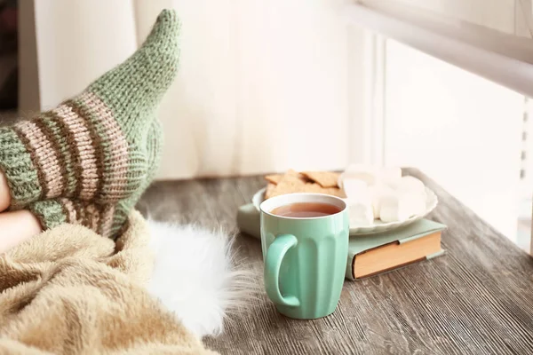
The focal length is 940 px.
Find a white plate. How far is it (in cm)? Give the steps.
Location: (377, 223)
Edges: (255, 207), (427, 214)
Size in the image = sqrt((427 - 255)^2 + (214 - 207)^2) = 172 px
True size: about 17.9 cm
Depth = focal length * true size / size in the image = 940 * 17.9 / 172 = 97.8 cm
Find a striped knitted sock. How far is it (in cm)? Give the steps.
Location: (99, 211)
Edges: (43, 227), (159, 158)
Size in the image = sqrt((159 - 43)^2 + (227 - 158)^2) = 135 px
True size: about 14.1 cm
Depth = focal length * true size / size in the image = 940 * 14.1 / 135 = 98.2 cm
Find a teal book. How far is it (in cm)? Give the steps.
Location: (372, 244)
Edges: (239, 228), (443, 251)
Size in the image = sqrt((443 - 239)^2 + (251 - 228)^2) = 205 px
True size: about 20.2 cm
Depth = focal length * true size / size in the image = 940 * 20.2 / 205 = 92.6 cm
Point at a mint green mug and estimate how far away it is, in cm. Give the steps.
Location: (305, 256)
Edges: (303, 193), (306, 319)
Size in the image = sqrt((306 - 303)^2 + (319 - 193)^2) = 126 px
True size: about 10.9 cm
Depth = focal length * true size / size in the image = 940 * 10.9 / 126 = 81.3 cm
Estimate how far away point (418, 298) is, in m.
0.863
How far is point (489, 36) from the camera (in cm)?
96.5
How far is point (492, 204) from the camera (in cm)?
119.5
